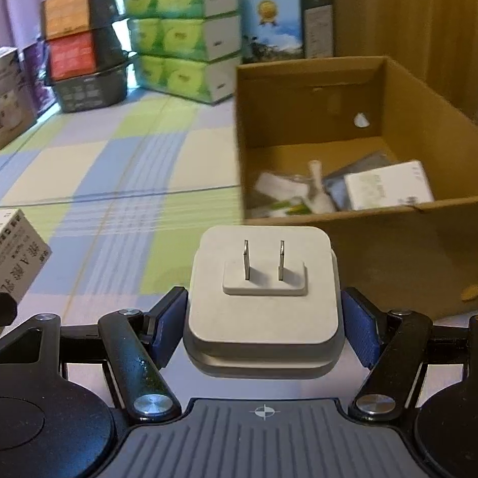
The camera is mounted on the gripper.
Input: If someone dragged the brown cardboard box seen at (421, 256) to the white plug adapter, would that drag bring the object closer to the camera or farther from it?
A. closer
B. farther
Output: A.
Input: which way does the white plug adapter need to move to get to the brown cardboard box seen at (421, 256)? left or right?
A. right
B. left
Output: A.
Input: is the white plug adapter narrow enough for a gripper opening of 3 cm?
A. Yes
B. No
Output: B.
